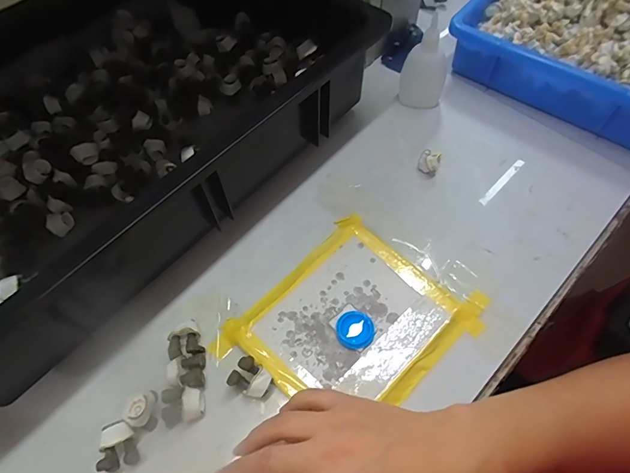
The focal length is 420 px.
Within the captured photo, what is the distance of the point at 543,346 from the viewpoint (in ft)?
2.30

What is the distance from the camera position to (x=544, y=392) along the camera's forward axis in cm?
28.2

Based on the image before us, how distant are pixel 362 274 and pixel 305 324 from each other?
65 mm

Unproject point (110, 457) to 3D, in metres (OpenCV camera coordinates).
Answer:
(-0.136, 0.147, 0.277)

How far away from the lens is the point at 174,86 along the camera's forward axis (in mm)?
445

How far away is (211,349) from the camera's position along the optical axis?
0.33 meters

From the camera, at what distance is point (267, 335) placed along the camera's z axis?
1.084 feet

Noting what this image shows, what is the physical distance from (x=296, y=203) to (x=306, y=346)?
0.14 meters

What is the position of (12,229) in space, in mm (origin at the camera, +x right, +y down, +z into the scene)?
(-257, -6, 355)

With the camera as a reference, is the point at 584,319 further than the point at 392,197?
Yes

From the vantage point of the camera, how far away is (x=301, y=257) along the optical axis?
36.8cm

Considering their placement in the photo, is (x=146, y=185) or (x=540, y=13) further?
(x=540, y=13)

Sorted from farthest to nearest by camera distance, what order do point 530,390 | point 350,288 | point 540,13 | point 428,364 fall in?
point 540,13
point 350,288
point 428,364
point 530,390

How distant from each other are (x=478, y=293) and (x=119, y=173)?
336 millimetres

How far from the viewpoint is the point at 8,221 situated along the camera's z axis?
1.174 ft

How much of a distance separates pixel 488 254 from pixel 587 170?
0.491 feet

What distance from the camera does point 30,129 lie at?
41.2 cm

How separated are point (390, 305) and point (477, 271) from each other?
0.274ft

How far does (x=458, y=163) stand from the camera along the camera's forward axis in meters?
0.42

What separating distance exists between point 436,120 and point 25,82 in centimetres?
42.8

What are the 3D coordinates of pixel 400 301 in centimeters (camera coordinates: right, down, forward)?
(7.0, 5.3, 34.2)

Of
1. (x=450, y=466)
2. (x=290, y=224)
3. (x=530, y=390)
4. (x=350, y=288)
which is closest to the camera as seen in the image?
(x=450, y=466)

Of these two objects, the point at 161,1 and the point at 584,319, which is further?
the point at 584,319
